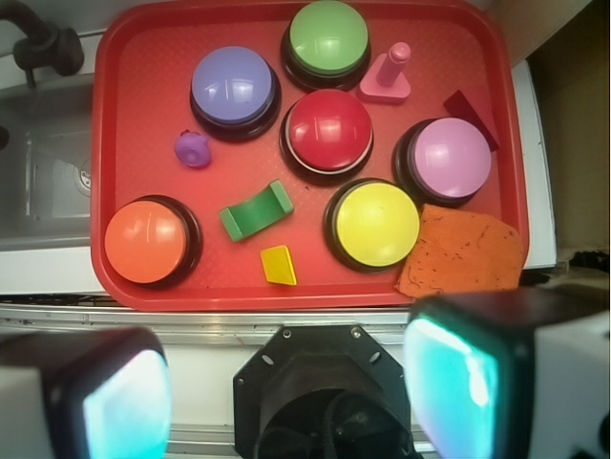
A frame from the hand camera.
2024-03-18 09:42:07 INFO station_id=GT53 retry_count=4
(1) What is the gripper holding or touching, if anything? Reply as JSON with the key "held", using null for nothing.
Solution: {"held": null}
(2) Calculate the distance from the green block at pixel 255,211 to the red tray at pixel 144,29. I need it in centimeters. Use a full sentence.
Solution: The distance from the green block at pixel 255,211 to the red tray at pixel 144,29 is 22.3 cm.
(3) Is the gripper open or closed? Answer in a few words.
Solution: It is open.
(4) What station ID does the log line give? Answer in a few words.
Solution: GT53
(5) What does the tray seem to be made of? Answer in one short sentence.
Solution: It seems to be made of plastic.
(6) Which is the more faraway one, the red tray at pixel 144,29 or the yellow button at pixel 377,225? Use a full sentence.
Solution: Of the red tray at pixel 144,29 and the yellow button at pixel 377,225, the camera is farther from the red tray.
